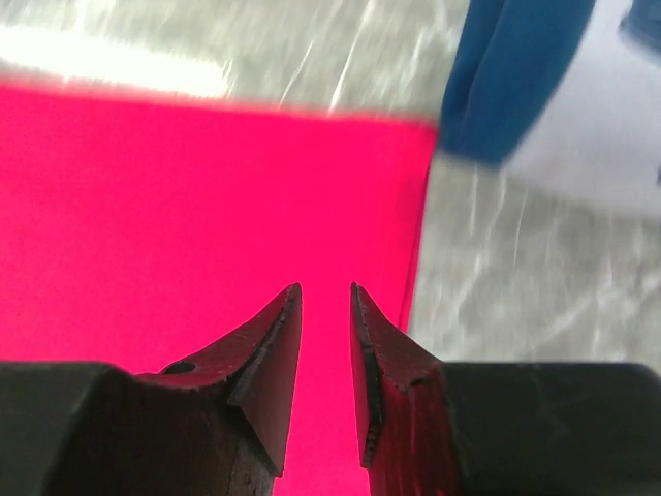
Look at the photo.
* **the spot at pixel (581,171) distance from lens:** 0.166 metres
* **the spot at pixel (422,297) depth from viewpoint:** 0.226 metres
* **lens-to-spot at pixel (296,403) distance:** 0.245 metres
